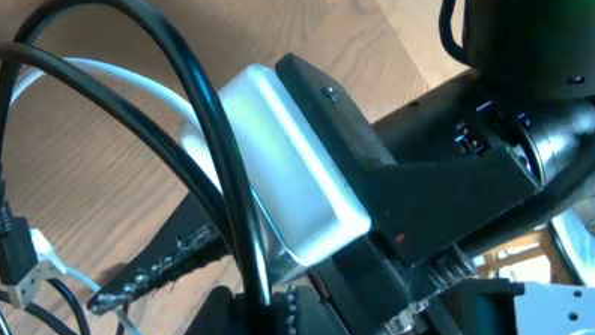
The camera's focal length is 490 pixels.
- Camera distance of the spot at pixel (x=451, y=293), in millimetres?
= 387
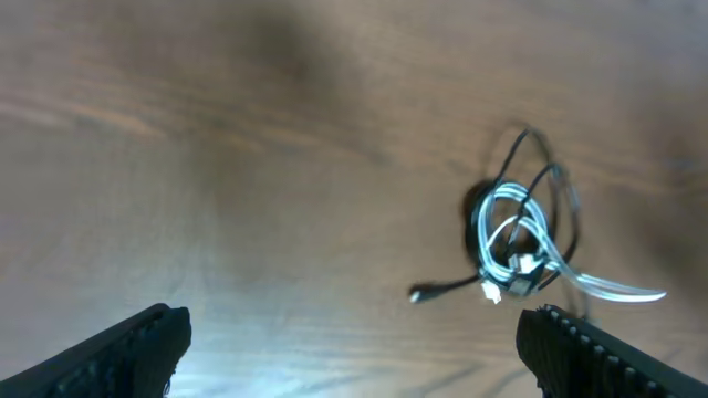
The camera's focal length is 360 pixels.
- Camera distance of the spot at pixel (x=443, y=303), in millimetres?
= 328
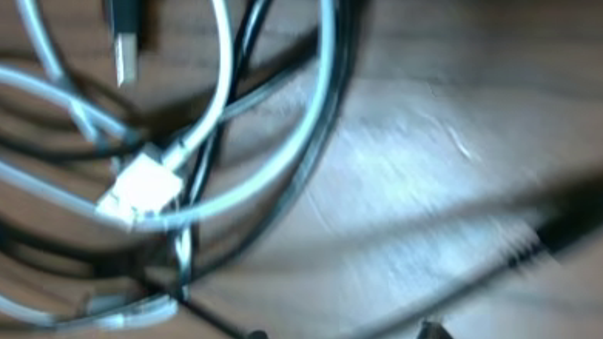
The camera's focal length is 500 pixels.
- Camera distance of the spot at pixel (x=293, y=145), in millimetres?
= 139
